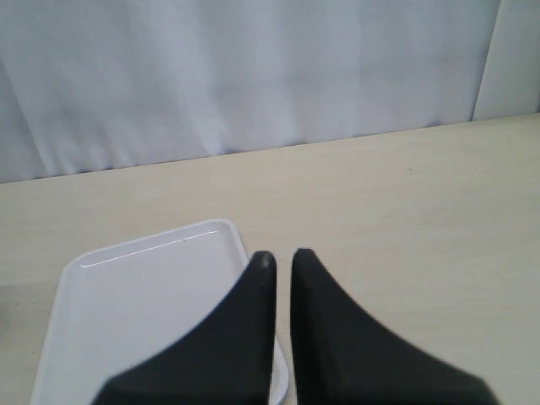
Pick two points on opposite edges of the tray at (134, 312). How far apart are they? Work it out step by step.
Actual size ≈ 24.5 cm
Opposite edges: (39, 363), (231, 222)
Size in the image = sqrt((231 - 39)^2 + (363 - 222)^2) = 238 px
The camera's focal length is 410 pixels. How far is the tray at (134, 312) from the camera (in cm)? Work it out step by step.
Depth = focal length * actual size / size in the image = 410 * 24.5 / 238 = 42.2 cm
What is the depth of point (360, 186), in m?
0.586
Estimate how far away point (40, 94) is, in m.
0.651
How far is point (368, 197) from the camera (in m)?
0.560
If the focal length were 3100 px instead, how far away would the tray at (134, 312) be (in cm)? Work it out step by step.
Depth = focal length * actual size / size in the image = 3100 * 24.5 / 238 = 319.1 cm
